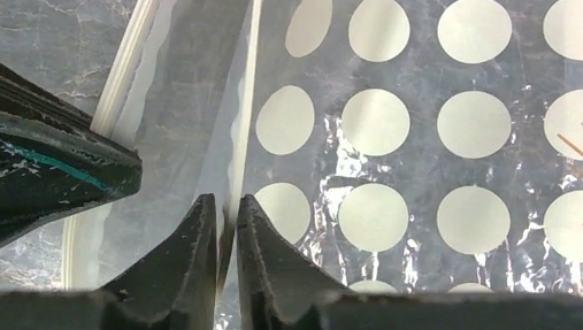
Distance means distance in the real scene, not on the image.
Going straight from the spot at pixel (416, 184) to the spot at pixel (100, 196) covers 14.5 centimetres.
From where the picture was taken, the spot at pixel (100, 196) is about 13.0 centimetres away.
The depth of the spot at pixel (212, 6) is 23.0 centimetres.
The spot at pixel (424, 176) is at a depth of 22.8 centimetres.
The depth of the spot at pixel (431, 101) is 23.2 centimetres.
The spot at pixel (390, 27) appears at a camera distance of 23.3 centimetres.
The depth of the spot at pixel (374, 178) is 22.7 centimetres.
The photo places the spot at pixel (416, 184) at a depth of 22.8 centimetres.
